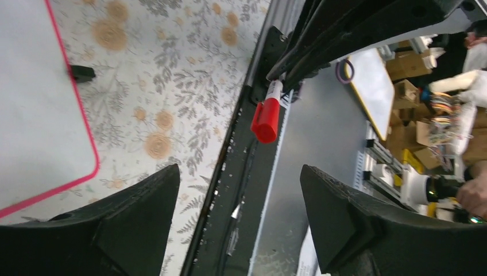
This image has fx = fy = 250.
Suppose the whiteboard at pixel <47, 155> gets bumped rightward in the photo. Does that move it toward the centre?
yes

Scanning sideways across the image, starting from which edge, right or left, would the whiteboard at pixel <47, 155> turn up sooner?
left

